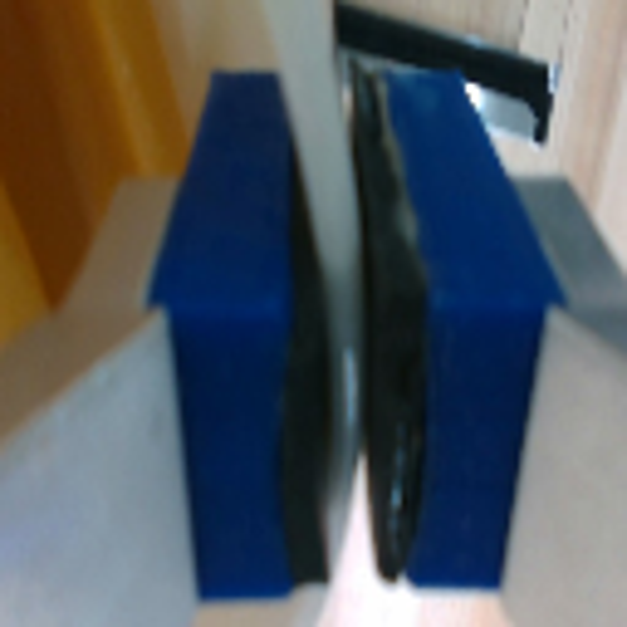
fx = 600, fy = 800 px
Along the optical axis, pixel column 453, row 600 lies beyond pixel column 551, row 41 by 10.3 centimetres.
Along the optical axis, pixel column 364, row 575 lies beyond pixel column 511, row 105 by 10.8 centimetres.
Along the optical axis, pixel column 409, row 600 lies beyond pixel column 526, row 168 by 7.6 centimetres.
